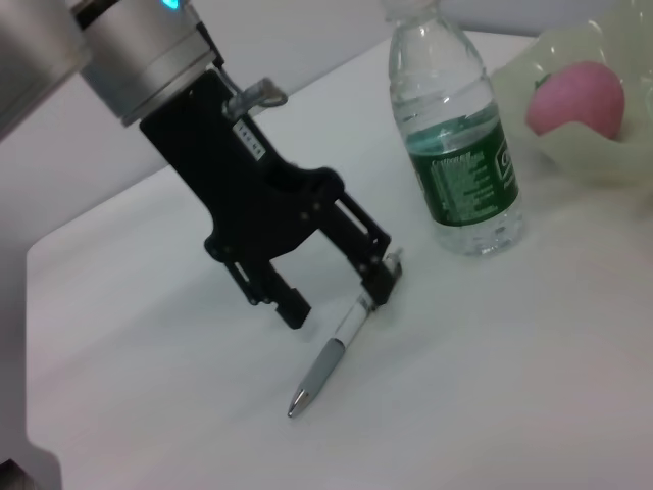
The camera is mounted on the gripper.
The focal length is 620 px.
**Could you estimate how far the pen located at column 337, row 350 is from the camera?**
37.5 cm.

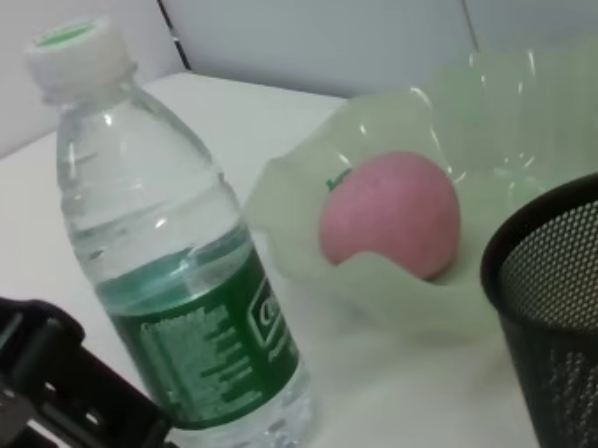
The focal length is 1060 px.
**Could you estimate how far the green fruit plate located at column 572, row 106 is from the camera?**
52.7 cm.

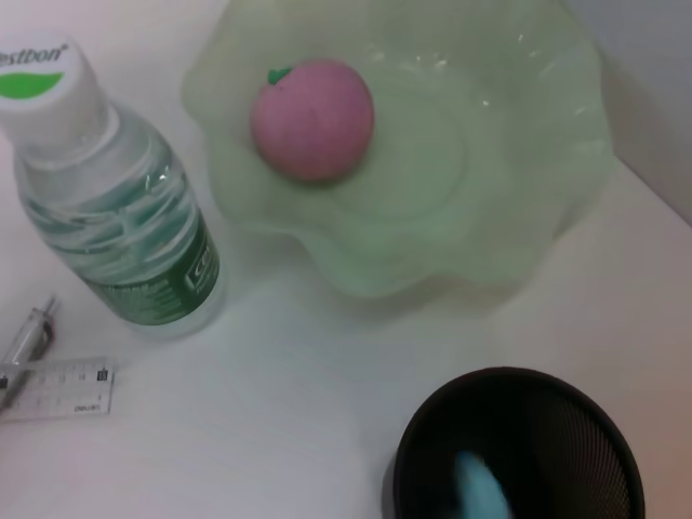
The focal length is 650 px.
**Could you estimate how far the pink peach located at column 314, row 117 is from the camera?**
32.7 cm.

